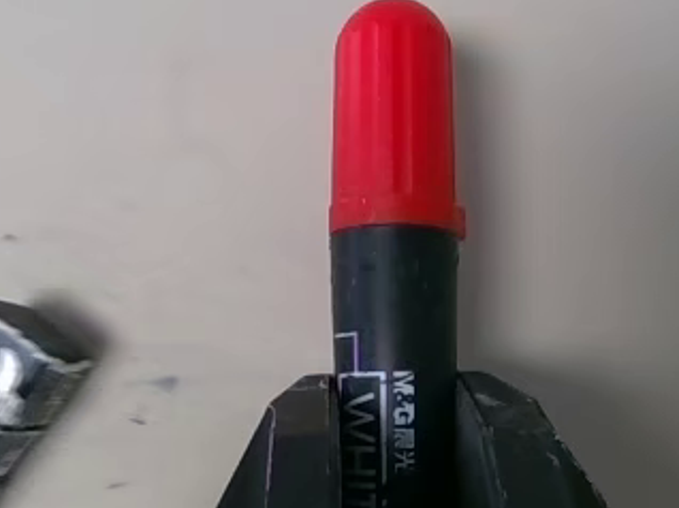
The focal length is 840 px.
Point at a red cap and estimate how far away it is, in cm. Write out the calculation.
Position in the image: (396, 109)
Opposite edges: (334, 116), (453, 116)
Size in the image = 453 - 334 = 119 px
Actual size ≈ 1.7 cm
Depth = focal length · actual size / size in the image = 840 · 1.7 / 119 = 12.0 cm
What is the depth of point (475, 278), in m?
0.134
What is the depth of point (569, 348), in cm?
13.1
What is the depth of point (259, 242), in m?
0.139
